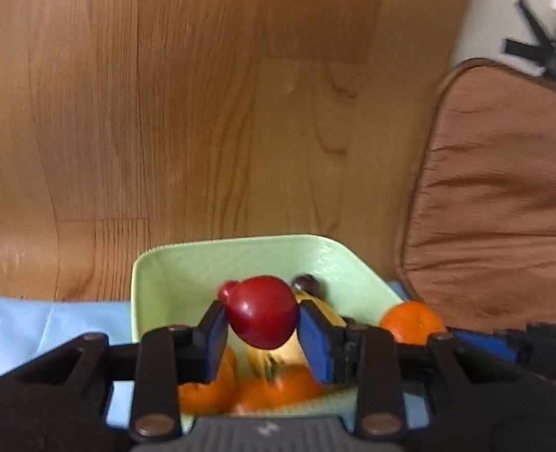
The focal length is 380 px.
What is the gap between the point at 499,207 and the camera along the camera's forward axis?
385mm

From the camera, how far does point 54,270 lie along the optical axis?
12.04 inches

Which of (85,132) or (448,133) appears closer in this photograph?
(85,132)

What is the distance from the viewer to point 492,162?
0.352 meters

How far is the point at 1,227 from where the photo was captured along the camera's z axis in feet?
0.964

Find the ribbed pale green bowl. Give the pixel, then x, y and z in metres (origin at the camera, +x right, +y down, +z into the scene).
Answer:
[176,274], at (-0.080, 0.038, 0.297)

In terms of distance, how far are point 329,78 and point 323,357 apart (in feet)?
0.791

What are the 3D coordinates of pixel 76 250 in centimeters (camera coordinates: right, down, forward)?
(-18.5, 2.3, 31.7)

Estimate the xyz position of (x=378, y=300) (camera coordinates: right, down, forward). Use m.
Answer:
(0.073, 0.054, 0.271)

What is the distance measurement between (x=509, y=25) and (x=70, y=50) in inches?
16.11

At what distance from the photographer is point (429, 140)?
339 mm

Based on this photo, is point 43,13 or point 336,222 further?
point 336,222

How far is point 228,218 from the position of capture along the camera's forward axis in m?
0.346

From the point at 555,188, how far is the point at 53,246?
0.572 metres

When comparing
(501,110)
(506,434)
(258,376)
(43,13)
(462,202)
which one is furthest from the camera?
(462,202)

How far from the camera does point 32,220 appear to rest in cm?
30.0

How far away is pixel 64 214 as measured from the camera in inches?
12.05

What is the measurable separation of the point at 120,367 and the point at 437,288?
32.4 centimetres
